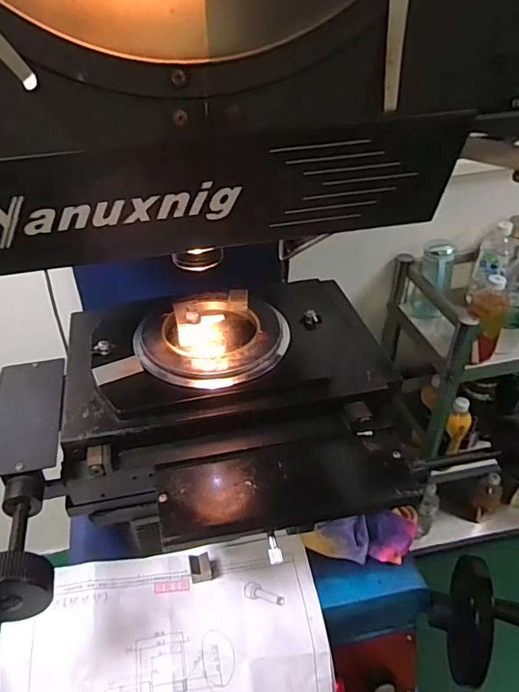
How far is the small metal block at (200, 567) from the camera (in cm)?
48.3
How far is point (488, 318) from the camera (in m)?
0.943
